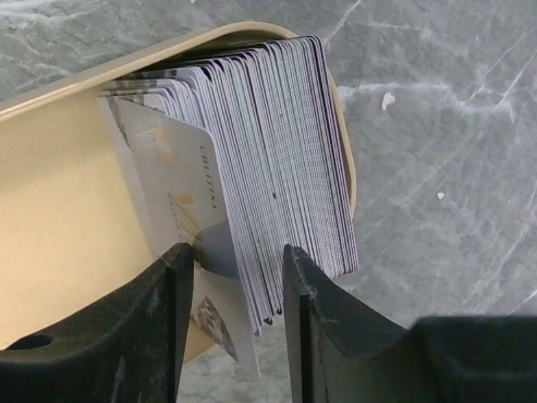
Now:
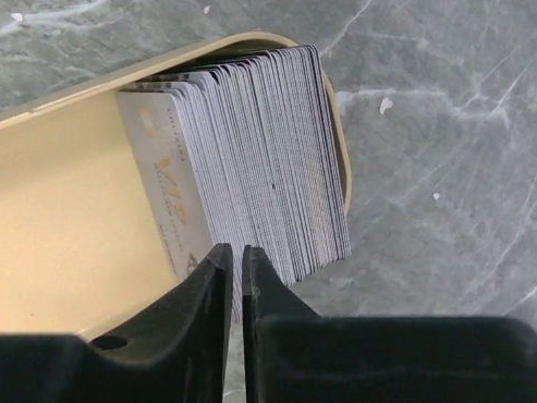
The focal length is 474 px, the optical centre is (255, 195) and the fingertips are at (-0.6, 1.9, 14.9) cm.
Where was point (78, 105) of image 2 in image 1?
[52, 106]
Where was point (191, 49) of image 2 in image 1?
[178, 42]
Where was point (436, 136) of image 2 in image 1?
[440, 132]
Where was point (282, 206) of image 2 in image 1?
[284, 213]
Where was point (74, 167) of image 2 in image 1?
[49, 177]
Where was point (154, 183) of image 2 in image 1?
[139, 192]
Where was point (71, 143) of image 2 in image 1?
[44, 150]
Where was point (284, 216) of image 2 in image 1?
[286, 224]
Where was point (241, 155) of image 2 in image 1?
[237, 158]
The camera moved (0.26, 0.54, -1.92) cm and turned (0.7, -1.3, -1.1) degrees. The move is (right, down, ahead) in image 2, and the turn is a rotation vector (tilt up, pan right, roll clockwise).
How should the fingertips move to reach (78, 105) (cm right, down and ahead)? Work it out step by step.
Match in image 1: (52, 106)
Lens distortion: small, but the parallax is too slight for a reliable depth
Depth ≈ 17.9 cm
Right of the camera = (x - centre x) · depth / focal length = (78 - 255) · 17.9 / 474 = -6.7 cm
Down from the camera = (y - centre y) · depth / focal length = (105 - 195) · 17.9 / 474 = -3.4 cm
From the fingertips = (right, down, depth) - fingertips = (-6.7, -3.4, 17.9) - (-0.6, 1.9, 14.9) = (-6.1, -5.3, 3.0) cm
Between the fingers? no
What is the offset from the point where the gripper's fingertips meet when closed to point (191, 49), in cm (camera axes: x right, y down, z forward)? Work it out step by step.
Match in image 1: (178, 42)
Lens distortion: small
Without the rotation = (178, 42) rotated by (-0.7, 1.3, 1.1) degrees = (192, 48)
Shift in x = 192 - 191 = 1 px, too small to triangulate
Depth ≈ 17.0 cm
Right of the camera = (x - centre x) · depth / focal length = (191 - 255) · 17.0 / 474 = -2.3 cm
Down from the camera = (y - centre y) · depth / focal length = (49 - 195) · 17.0 / 474 = -5.2 cm
From the fingertips = (right, down, depth) - fingertips = (-2.3, -5.2, 17.0) - (-0.6, 1.9, 14.9) = (-1.7, -7.1, 2.1) cm
Between the fingers? no
